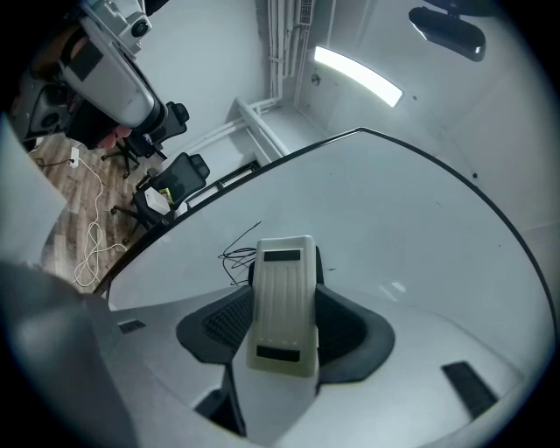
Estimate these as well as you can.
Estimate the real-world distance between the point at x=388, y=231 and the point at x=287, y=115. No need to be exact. around 300 centimetres
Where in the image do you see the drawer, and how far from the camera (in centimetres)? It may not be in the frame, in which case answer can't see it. can't see it
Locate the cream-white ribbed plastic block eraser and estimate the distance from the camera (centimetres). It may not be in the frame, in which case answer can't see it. x=283, y=288, 10 centimetres
